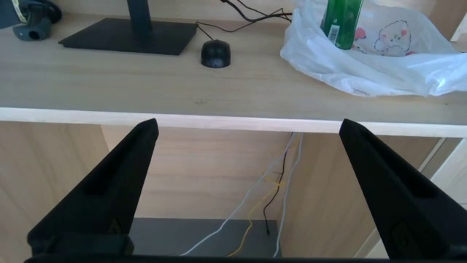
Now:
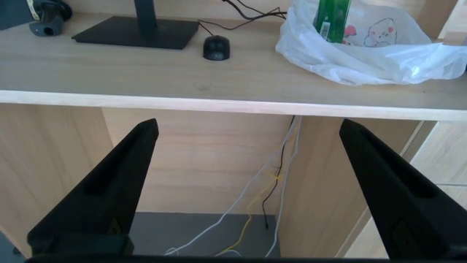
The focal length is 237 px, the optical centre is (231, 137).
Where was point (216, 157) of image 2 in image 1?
[216, 163]
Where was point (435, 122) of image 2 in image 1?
[459, 139]
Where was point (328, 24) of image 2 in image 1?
[337, 27]
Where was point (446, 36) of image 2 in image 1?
[459, 38]
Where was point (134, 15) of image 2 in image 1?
[128, 17]
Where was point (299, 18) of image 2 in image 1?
[305, 21]
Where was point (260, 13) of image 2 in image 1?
[263, 14]
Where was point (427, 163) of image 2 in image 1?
[448, 181]
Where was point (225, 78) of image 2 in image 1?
[226, 89]
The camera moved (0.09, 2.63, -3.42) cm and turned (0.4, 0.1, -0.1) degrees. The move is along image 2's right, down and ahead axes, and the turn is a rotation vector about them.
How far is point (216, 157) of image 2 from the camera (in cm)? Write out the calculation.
In image 1: (216, 163)
Lens distortion: small
Corrected for the turn = (216, 163) rotated by (-0.4, -0.1, 0.1) degrees = (216, 165)
Disparity in y = 165 - 157 = 8 px, too small to triangulate
Depth: about 96.8 cm
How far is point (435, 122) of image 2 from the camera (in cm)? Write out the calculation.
In image 1: (459, 139)
Lens distortion: small
Corrected for the turn = (459, 139) rotated by (-0.4, -0.1, 0.1) degrees = (458, 141)
Disparity in x = 458 - 435 = 23 px
Pixels from centre = 458 - 231 = 227 px
Depth = (focal length * move right - pixels from centre * move ahead) / disparity = (237 * 0.09 - 227 * (-3.42)) / 23 = (21.33 - (-776.34)) / 23 = 797.67 / 23 = 34.7 cm
